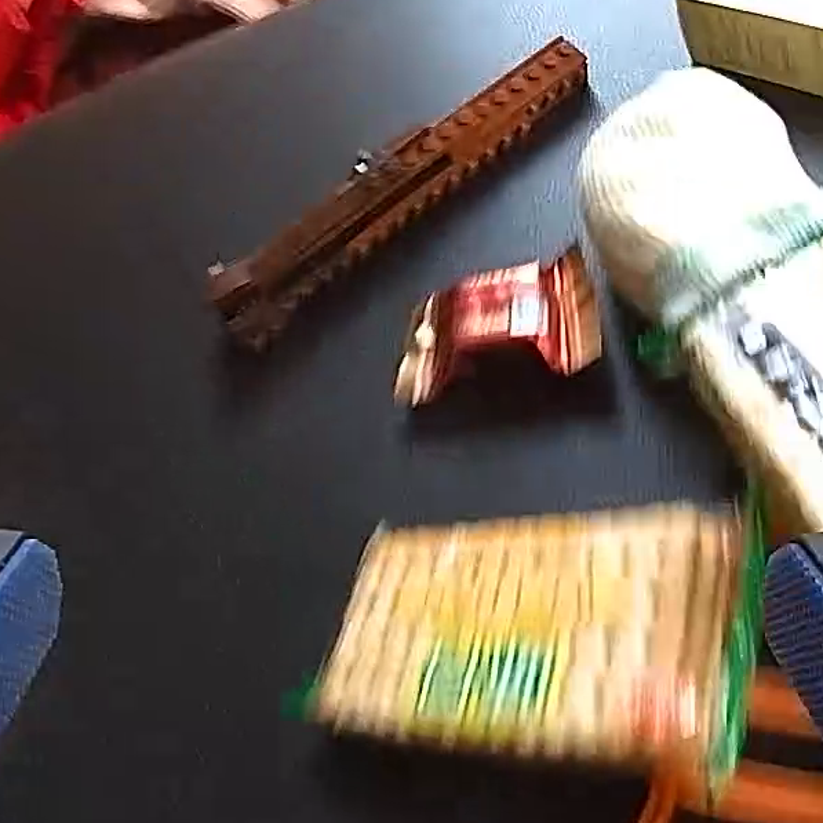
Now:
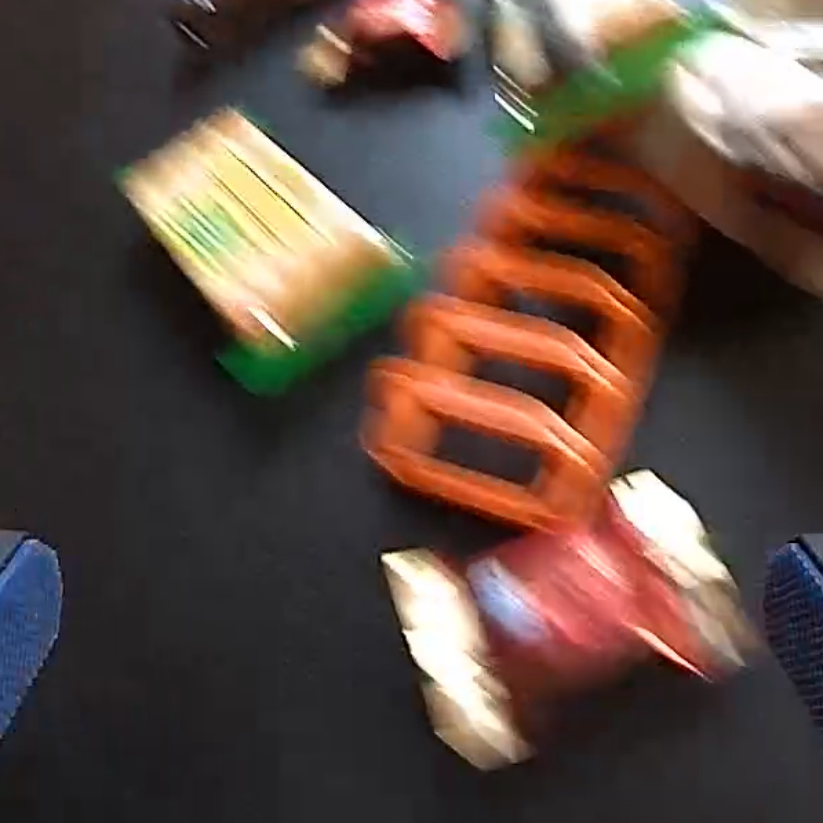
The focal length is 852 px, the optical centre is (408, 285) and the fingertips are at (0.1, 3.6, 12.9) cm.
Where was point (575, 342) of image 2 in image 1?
out of view
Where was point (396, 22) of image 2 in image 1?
[503, 322]
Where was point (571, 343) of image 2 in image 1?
out of view
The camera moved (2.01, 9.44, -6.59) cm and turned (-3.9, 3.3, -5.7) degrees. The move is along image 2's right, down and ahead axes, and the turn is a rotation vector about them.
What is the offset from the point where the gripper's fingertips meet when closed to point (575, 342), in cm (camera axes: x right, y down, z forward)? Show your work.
Same point in image 1: out of view, so can't triangulate
Depth by eye ~ 20.0 cm
Right of the camera = (x - centre x) * depth / focal length = (575 - 408) * 20.0 / 852 = 3.9 cm
Down from the camera = (y - centre y) * depth / focal length = (342 - 285) * 20.0 / 852 = 1.3 cm
Offset = (right, down, depth) - fingertips = (3.9, 1.3, 20.0) - (0.1, 3.6, 12.9) = (3.8, -2.3, 7.1) cm
Would closing now pinch that exact spot? no
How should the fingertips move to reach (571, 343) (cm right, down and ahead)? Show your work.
Same point in image 1: out of view, so can't triangulate
Depth by eye ~ 19.9 cm
Right of the camera = (x - centre x) * depth / focal length = (571 - 408) * 19.9 / 852 = 3.8 cm
Down from the camera = (y - centre y) * depth / focal length = (343 - 285) * 19.9 / 852 = 1.4 cm
Offset = (right, down, depth) - fingertips = (3.8, 1.4, 19.9) - (0.1, 3.6, 12.9) = (3.7, -2.2, 7.0) cm
Would closing now pinch that exact spot? no
